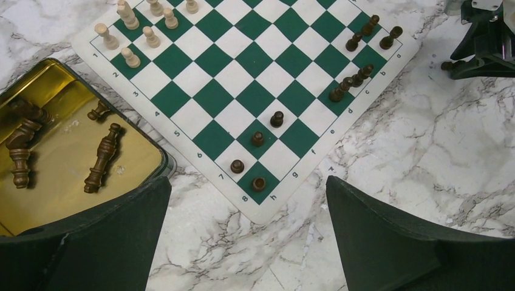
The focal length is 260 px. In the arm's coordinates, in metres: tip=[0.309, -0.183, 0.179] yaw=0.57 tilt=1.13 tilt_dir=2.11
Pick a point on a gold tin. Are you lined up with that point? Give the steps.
Gold tin: pixel (61, 151)
Spot straight below the gripper: (242, 200)
Offset right in the picture ~ -0.211 m
Offset up in the picture ~ 0.053 m
Picture right, in the arm's axes = (cos(yaw), sin(yaw)) = (cos(0.57), sin(0.57)) = (0.842, 0.540)
Picture up, in the arm's axes = (-sin(yaw), cos(yaw)) = (-0.540, 0.842)
Move = offset right * picture right + offset up * picture up = -0.211 * (0.842, 0.540) + 0.053 * (-0.540, 0.842) = (-0.206, -0.069) m
New position = tip + move = (0.309, -0.183) + (-0.206, -0.069) = (0.103, -0.252) m
Distance to move = sqrt((-0.206)**2 + (-0.069)**2) = 0.217 m
Lined up (within 0.02 m)? 0.217 >= 0.02, so no
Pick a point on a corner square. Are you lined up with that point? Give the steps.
Corner square: pixel (259, 183)
Spot straight below the gripper: (242, 200)
Offset right in the picture ~ 0.018 m
Offset up in the picture ~ 0.018 m
Picture right, in the arm's axes = (cos(yaw), sin(yaw)) = (cos(0.57), sin(0.57)) = (0.842, 0.540)
Picture up, in the arm's axes = (-sin(yaw), cos(yaw)) = (-0.540, 0.842)
Move = offset right * picture right + offset up * picture up = 0.018 * (0.842, 0.540) + 0.018 * (-0.540, 0.842) = (0.005, 0.025) m
New position = tip + move = (0.309, -0.183) + (0.005, 0.025) = (0.314, -0.158) m
Distance to move = sqrt(0.005**2 + 0.025**2) = 0.025 m
Lined up (within 0.02 m)? 0.025 >= 0.02, so no
